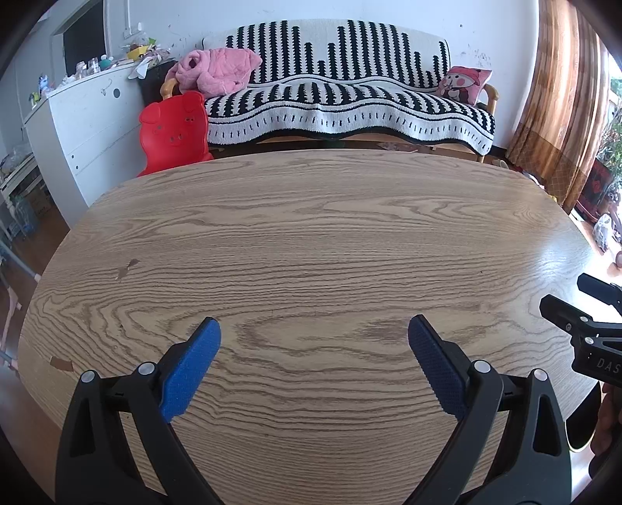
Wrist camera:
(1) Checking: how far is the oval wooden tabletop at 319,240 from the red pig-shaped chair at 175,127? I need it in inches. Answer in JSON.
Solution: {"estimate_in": 37.1}
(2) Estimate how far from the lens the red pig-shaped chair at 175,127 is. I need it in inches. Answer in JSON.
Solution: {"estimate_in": 31.3}
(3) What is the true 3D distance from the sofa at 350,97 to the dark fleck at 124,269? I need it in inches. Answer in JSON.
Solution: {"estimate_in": 38.0}
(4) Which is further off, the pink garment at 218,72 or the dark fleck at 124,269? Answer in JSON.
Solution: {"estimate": "pink garment"}
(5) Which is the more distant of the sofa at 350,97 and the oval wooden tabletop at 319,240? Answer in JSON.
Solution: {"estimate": "sofa"}
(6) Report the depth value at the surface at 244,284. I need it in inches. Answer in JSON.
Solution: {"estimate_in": 9.1}
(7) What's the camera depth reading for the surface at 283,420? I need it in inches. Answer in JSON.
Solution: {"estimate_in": 5.7}
